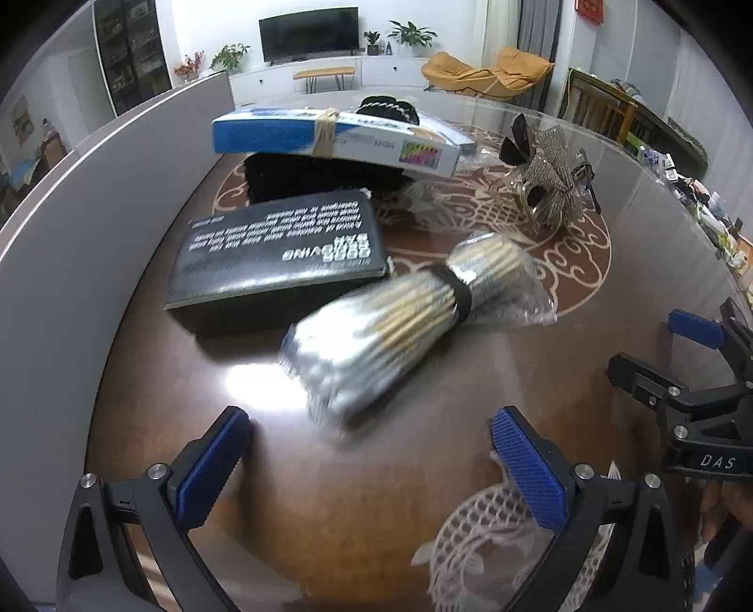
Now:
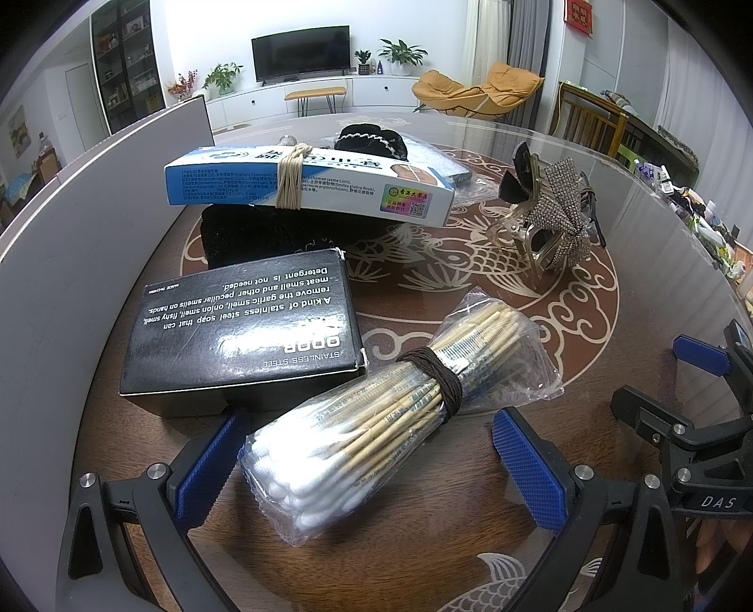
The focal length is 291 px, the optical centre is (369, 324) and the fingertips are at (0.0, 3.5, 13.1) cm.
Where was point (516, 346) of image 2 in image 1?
[516, 274]
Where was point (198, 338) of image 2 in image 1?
[244, 255]
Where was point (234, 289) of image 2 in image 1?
[276, 218]
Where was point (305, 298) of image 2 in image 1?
[339, 223]
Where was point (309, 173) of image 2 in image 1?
[341, 129]
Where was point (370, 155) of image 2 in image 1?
[389, 119]
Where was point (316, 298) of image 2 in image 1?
[348, 223]
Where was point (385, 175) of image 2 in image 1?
[403, 133]
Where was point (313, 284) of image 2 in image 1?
[345, 213]
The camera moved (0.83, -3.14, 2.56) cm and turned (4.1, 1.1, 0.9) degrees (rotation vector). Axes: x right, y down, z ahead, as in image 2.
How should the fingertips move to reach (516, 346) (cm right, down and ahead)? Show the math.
In image 1: (516, 274)
Lens distortion: too large to triangulate
Depth by eye ≈ 12.9 cm
Right of the camera ≈ 7.2 cm
Down from the camera ≈ 1.1 cm
Offset = (right, down, depth) − fingertips = (7.2, 1.1, 12.9) − (0.0, 3.5, 13.1) = (7.2, -2.4, -0.2) cm
Would closing now pinch that exact spot? no
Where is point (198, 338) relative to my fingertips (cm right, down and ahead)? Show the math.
In image 1: (244, 255)
Lens distortion: too large to triangulate
Depth by eye ≈ 11.3 cm
Right of the camera ≈ -7.6 cm
Down from the camera ≈ 0.6 cm
Offset = (right, down, depth) − fingertips = (-7.6, 0.6, 11.3) − (0.0, 3.5, 13.1) = (-7.6, -2.9, -1.8) cm
Would closing now pinch that exact spot? no
